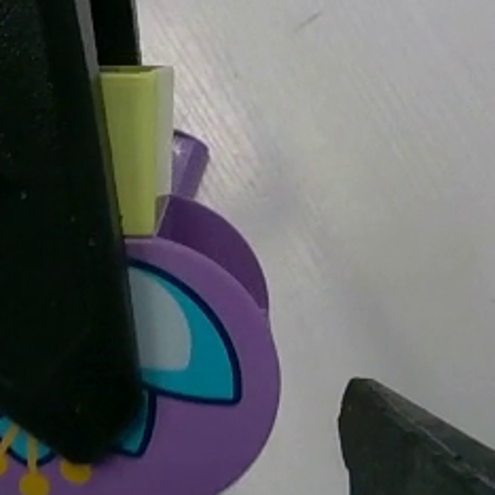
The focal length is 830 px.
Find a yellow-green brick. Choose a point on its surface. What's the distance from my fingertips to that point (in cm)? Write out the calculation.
Where the fingertips would meet: pixel (101, 393), depth: about 14.9 cm
Yellow-green brick: pixel (136, 136), depth: about 9.8 cm
Ahead = object depth - fingertip depth = 9.8 - 14.9 = -5.1 cm
Right of the fingertips: about 0.6 cm
Down from the fingertips: about -3.7 cm
Total distance = sqrt(ahead^2 + right^2 + down^2) = sqrt((-5.1)^2 + 0.6^2 + (-3.7)^2) = 6.3 cm
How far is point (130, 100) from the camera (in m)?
0.097
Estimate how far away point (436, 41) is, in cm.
39.9
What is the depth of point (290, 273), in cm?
39.8
